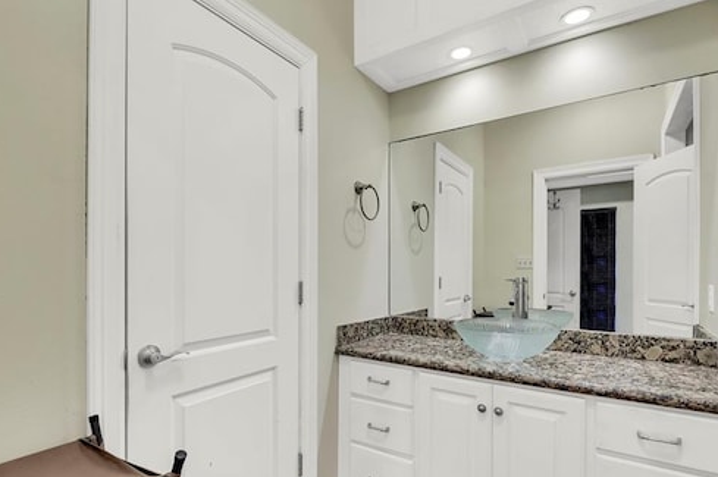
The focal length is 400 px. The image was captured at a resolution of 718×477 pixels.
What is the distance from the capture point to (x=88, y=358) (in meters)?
1.07

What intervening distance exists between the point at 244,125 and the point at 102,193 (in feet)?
2.06

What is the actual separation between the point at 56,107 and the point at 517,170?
1.97 metres

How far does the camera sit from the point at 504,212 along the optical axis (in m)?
2.21

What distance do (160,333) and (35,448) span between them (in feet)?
1.36

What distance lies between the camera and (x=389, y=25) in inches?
84.2

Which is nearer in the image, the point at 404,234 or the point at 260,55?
the point at 260,55

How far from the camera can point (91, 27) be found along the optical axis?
1147mm

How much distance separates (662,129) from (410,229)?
127 cm

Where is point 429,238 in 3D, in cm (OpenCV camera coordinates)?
(42, 1, 244)

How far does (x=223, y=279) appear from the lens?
147cm

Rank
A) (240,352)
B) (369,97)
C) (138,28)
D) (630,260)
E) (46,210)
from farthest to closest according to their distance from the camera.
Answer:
(369,97)
(630,260)
(240,352)
(138,28)
(46,210)

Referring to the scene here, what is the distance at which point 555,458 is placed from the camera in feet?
4.75

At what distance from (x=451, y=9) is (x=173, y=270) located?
5.49 ft

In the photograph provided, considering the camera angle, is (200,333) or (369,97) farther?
(369,97)

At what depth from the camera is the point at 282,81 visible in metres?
1.79

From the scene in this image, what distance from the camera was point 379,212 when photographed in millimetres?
2382

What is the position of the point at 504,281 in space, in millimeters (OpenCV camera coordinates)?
(775, 235, 2169)

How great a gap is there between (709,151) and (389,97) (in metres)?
1.58

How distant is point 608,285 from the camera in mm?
1933

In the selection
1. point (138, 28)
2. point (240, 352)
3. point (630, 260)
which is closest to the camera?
point (138, 28)

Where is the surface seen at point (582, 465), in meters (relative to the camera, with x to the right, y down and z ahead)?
(0.79, 0.81, 1.40)

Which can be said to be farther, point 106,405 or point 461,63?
point 461,63
